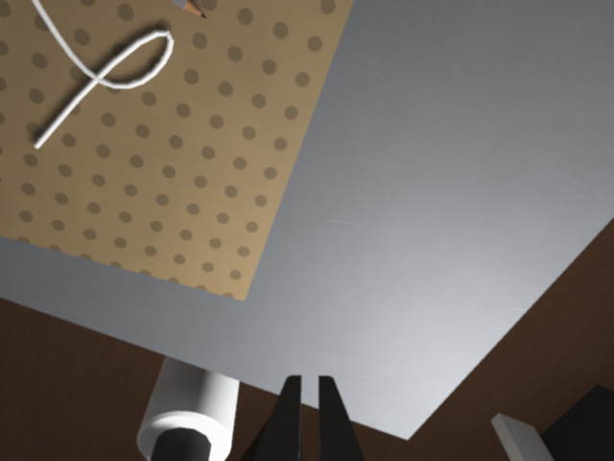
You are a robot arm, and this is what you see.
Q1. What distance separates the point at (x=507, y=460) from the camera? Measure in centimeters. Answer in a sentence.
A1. The point at (x=507, y=460) is at a depth of 170.6 cm.

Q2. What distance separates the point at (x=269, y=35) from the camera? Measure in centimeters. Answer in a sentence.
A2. The point at (x=269, y=35) is at a depth of 27.5 cm.

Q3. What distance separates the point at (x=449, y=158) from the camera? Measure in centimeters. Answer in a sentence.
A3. The point at (x=449, y=158) is at a depth of 31.8 cm.

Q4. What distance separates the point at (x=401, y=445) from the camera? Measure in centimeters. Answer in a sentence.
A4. The point at (x=401, y=445) is at a depth of 163.8 cm.

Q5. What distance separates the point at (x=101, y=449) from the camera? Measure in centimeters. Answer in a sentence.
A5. The point at (x=101, y=449) is at a depth of 158.1 cm.

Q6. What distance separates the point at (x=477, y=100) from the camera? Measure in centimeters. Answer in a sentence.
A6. The point at (x=477, y=100) is at a depth of 30.0 cm.

